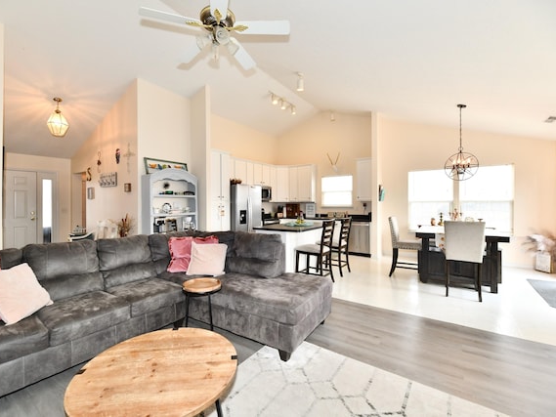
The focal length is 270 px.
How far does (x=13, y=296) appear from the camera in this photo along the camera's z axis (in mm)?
1979

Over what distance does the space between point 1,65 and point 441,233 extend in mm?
6236

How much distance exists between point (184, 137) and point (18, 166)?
3.83 metres

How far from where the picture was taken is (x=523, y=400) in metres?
1.88

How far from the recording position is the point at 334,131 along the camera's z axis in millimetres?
7614

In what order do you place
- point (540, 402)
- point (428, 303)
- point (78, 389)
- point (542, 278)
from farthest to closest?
point (542, 278)
point (428, 303)
point (540, 402)
point (78, 389)

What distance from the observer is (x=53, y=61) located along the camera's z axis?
384 centimetres

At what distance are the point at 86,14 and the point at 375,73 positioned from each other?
392 cm

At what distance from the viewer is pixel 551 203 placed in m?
5.19

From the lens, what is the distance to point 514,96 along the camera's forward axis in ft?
11.4

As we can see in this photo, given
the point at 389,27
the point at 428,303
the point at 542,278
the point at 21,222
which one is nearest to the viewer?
the point at 389,27

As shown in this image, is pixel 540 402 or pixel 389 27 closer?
pixel 540 402

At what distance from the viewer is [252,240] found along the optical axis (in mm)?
3321

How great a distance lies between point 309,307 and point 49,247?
2.53 metres

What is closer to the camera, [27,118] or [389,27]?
[389,27]

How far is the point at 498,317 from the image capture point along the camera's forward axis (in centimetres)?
318

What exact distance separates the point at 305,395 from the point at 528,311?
10.3 ft

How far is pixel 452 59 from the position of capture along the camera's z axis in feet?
9.79

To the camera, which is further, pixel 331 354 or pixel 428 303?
pixel 428 303

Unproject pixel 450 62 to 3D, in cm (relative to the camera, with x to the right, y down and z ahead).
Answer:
(189, -160, 307)

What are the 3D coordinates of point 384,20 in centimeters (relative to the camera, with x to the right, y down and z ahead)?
(103, -182, 268)

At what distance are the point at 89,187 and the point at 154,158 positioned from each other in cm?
223

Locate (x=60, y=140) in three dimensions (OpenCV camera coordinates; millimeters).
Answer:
(-4696, -1473, 5633)
